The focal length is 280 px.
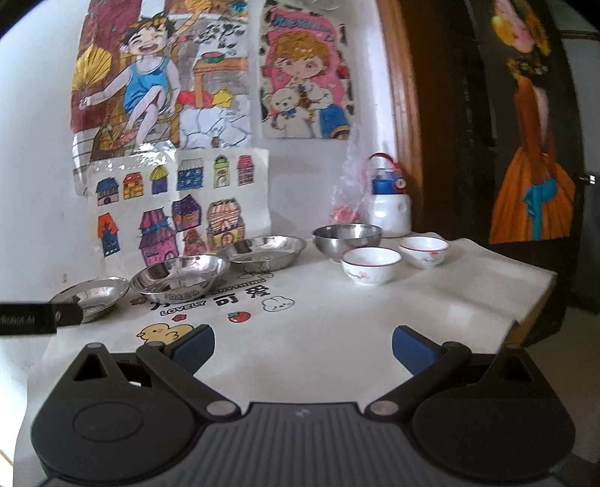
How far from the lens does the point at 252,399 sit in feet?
0.625

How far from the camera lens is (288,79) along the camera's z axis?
533mm

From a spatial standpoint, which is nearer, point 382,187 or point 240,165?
point 240,165

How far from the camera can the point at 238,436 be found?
4.6cm

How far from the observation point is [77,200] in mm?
378

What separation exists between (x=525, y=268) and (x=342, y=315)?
1.148 feet

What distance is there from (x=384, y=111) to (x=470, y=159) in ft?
1.005

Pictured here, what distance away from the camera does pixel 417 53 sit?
1.733ft

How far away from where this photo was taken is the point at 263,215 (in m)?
0.584

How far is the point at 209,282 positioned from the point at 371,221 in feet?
1.282

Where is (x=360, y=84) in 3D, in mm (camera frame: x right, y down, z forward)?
(152, -473, 627)

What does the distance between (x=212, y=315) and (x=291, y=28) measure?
2.133 ft

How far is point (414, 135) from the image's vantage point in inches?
23.38

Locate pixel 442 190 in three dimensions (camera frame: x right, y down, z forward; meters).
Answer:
(0.378, -0.191, 0.671)

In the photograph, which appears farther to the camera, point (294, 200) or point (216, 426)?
point (294, 200)

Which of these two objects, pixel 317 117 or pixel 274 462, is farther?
pixel 317 117

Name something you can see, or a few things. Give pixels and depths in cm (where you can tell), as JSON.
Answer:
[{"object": "plates", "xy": [89, 295], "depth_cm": 36.0}, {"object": "clear plastic bag", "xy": [346, 187]}]

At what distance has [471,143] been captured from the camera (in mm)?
675
